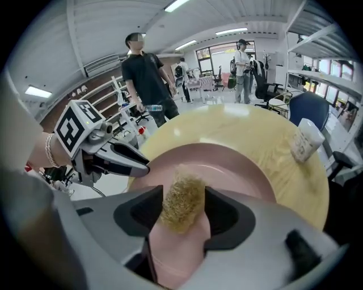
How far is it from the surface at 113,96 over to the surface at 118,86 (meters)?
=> 0.672 m
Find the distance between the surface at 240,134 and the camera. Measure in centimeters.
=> 21.2 cm
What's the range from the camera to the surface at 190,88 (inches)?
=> 98.1 in
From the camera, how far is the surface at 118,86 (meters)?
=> 2.472 m
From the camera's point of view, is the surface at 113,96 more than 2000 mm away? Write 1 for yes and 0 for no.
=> 1
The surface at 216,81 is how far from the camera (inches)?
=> 168.9 in
